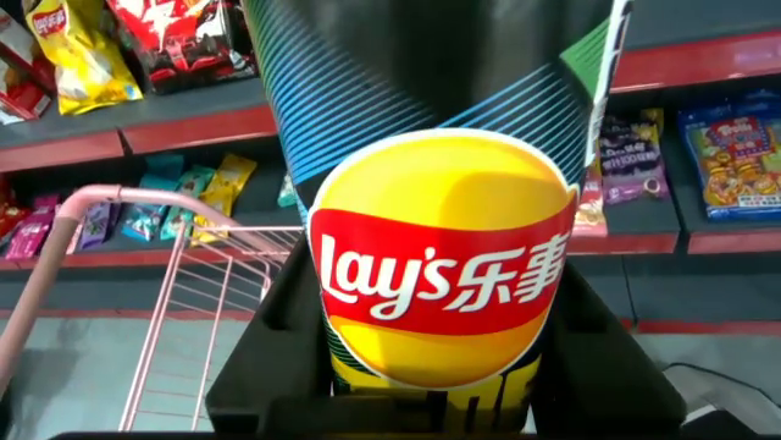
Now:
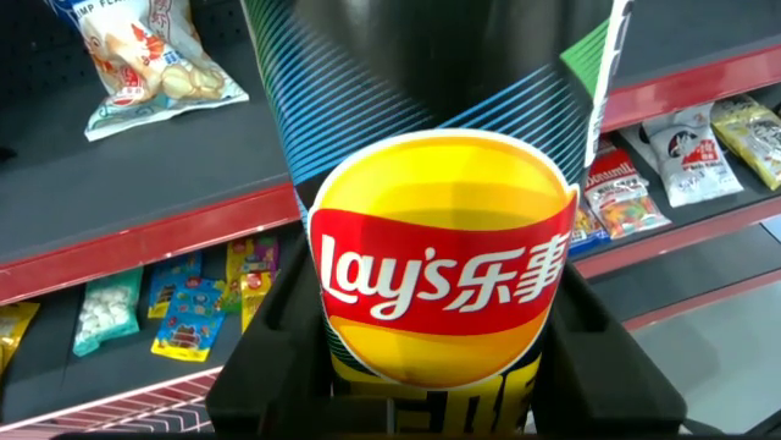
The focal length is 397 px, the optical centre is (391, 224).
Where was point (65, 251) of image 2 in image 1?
hidden
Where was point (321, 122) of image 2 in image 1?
on the gripper
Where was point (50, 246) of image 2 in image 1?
hidden
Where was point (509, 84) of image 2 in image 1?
on the gripper
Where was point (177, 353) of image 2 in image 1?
hidden
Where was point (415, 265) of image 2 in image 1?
moved
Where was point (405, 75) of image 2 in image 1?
on the gripper
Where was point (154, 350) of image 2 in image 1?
hidden
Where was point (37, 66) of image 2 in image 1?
out of view
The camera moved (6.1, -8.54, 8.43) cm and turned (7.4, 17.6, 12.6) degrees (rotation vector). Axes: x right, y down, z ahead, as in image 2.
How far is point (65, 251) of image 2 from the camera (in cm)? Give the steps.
In image 1: hidden, so can't triangulate
Estimated depth ≈ 37.7 cm
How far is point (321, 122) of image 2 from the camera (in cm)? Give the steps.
In image 1: it moves with the camera, so can't triangulate
Estimated depth ≈ 4.9 cm
